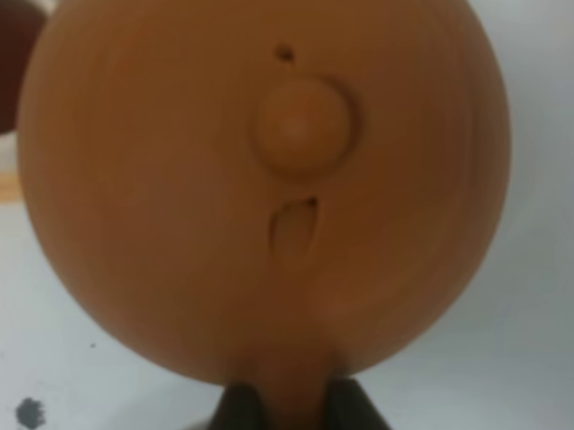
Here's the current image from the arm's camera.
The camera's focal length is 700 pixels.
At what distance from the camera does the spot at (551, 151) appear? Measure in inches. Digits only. 11.0
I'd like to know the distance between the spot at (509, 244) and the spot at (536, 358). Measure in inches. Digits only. 1.7
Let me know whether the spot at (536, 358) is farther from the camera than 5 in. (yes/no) Yes
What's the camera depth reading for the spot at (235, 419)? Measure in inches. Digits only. 3.9
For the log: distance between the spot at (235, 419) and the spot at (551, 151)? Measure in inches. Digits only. 8.5
